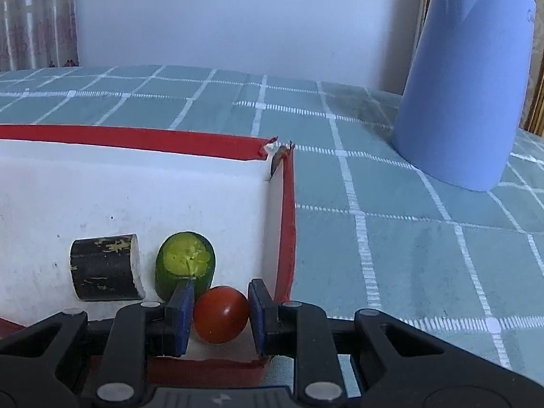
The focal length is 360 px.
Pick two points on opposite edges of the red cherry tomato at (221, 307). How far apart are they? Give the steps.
Actual span ≈ 2.3 cm
Endpoints: (221, 285), (221, 343)
Span in pixels = 343 − 285 = 58 px
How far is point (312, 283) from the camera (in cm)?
20.3
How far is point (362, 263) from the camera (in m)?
0.216
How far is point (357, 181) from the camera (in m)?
0.300
